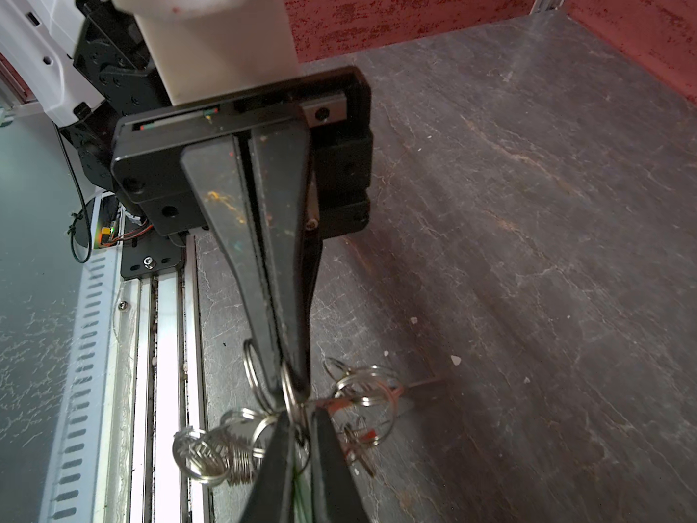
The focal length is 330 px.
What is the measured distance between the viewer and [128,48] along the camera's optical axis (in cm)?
18.1

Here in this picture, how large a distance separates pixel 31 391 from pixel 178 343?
0.141m

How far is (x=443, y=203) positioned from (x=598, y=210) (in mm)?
172

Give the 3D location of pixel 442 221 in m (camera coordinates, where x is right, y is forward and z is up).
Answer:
(0.106, 0.409, 0.045)

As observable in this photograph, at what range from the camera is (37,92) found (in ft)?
0.770

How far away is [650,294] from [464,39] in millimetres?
471

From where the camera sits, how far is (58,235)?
1.201ft

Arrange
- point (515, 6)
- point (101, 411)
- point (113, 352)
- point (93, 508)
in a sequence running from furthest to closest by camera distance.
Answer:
1. point (515, 6)
2. point (113, 352)
3. point (101, 411)
4. point (93, 508)

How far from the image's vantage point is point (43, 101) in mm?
239

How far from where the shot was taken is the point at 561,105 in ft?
1.721

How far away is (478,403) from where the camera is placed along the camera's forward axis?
31.6 centimetres

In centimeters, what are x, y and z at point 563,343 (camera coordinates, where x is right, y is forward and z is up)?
(19.5, 34.7, -6.9)

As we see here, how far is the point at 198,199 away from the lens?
0.104 meters

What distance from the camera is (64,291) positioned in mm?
332

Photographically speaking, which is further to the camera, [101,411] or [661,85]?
[661,85]

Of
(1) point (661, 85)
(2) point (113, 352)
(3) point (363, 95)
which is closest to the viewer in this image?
(3) point (363, 95)

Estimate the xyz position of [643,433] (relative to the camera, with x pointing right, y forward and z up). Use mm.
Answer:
(233, 315, -128)

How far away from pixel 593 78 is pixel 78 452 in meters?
0.796

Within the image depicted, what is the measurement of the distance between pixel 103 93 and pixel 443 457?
36.6 centimetres

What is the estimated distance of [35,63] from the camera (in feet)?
0.724

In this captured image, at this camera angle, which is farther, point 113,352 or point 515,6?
point 515,6

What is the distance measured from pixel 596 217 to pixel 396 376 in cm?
29.7

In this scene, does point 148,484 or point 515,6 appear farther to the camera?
point 515,6
